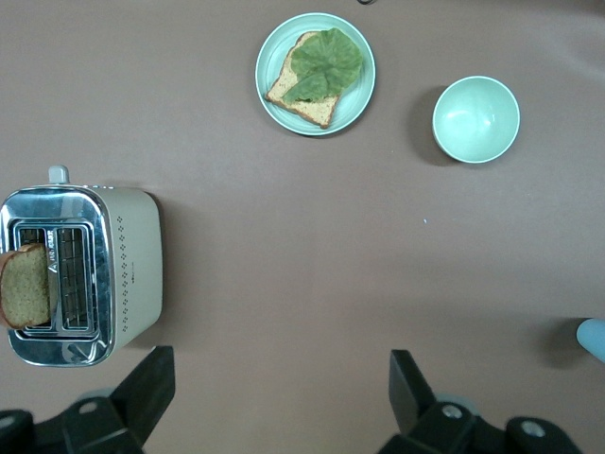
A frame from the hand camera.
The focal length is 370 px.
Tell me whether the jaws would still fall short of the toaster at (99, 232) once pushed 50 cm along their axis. nope
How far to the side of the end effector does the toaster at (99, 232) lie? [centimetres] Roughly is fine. left: 26 cm
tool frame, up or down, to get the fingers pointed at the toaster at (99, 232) up
